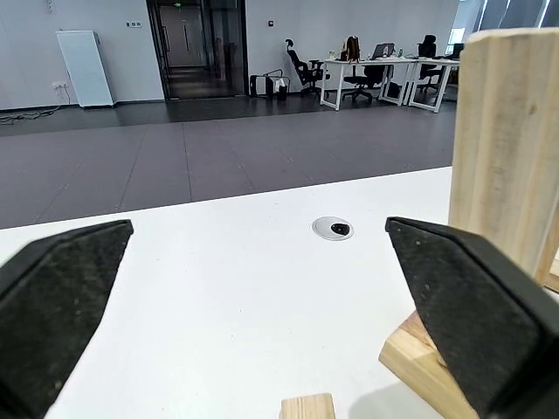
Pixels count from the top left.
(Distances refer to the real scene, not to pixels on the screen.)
- point x=491, y=170 distance from point x=108, y=279: 159 mm.
- point x=491, y=170 distance from viewpoint: 118 mm.
- point x=27, y=249 vs point x=532, y=177 farther: Point x=532, y=177.
- more remote of point x=189, y=205 and point x=300, y=308: Point x=189, y=205.
